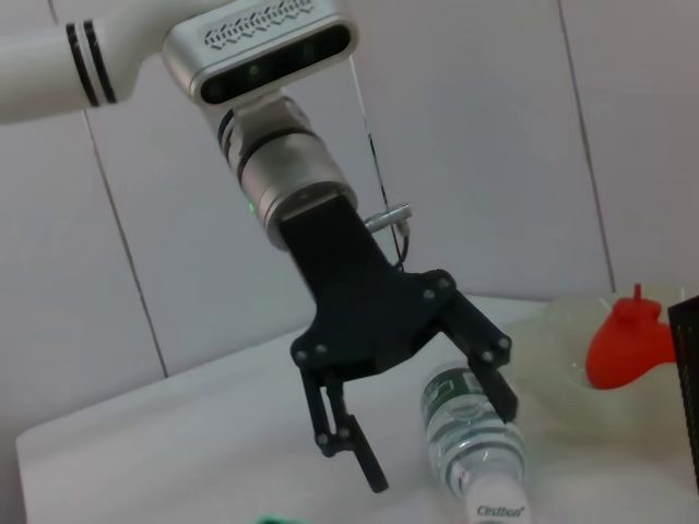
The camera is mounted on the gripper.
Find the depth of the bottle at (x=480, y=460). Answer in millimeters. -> 377
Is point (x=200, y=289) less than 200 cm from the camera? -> yes
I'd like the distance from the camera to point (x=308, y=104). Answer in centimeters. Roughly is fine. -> 99
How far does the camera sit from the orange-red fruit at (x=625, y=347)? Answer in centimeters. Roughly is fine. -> 48
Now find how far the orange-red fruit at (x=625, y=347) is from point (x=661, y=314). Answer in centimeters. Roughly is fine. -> 8
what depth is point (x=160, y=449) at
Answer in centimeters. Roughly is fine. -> 64
